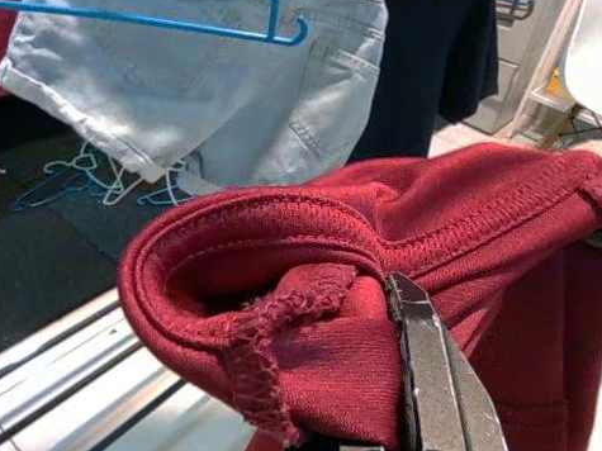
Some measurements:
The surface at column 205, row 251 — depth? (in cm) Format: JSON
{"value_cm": 8.2}
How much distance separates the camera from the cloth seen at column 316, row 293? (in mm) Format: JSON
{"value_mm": 77}
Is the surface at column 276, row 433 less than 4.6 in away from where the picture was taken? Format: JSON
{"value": true}
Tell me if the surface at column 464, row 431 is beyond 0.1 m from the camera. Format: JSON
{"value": false}
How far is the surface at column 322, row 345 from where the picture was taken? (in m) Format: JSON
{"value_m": 0.071}
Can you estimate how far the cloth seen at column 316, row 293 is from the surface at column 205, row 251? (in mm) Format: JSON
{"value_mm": 19}
